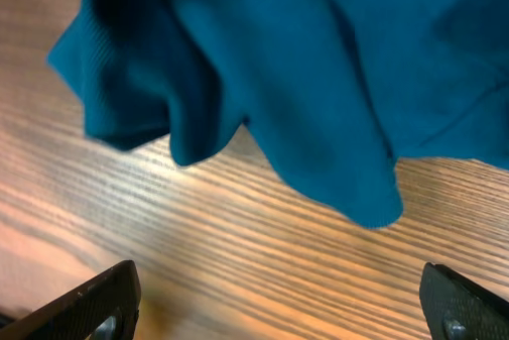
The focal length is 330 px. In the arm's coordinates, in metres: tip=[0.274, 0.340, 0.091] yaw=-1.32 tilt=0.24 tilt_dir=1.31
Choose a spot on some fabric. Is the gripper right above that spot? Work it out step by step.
Fabric: at (372, 71)
Going straight down, the gripper lands at: (311, 206)
Gap right in the image ≈ 0.021 m
Gap up in the image ≈ 0.055 m
Image right, in the arm's axes = (cos(yaw), sin(yaw)) = (cos(-1.32), sin(-1.32)) = (0.248, -0.969)
Image up, in the arm's axes = (-sin(yaw), cos(yaw)) = (0.969, 0.248)
Move = gap right · image right + gap up · image up = 0.021 · (0.248, -0.969) + 0.055 · (0.969, 0.248) = (0.059, -0.007) m
Goal = tip + move = (0.274, 0.340) + (0.059, -0.007) = (0.333, 0.333) m
Distance to move = √(0.059² + (-0.007)²) = 0.059 m
Lined up (within 0.02 m)? 0.059 ≥ 0.02, so no
